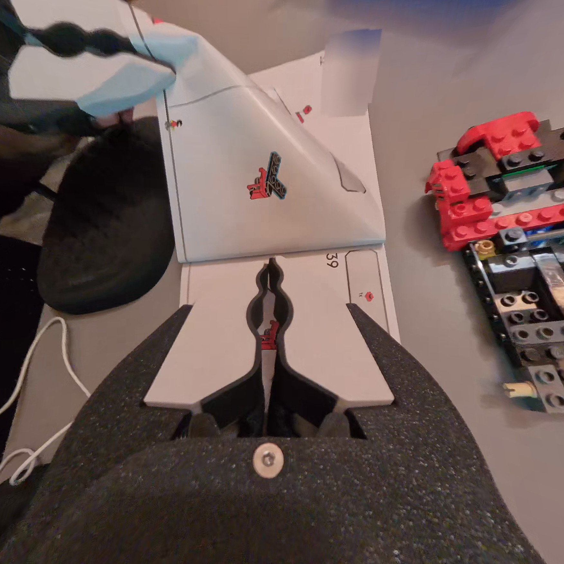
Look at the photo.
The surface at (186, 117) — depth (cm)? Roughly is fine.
15
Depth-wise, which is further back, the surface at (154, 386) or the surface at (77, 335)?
surface at (77, 335)
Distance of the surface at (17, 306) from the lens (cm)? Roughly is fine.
20
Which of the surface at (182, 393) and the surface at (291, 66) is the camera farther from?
surface at (291, 66)
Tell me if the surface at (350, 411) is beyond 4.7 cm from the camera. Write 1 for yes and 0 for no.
1
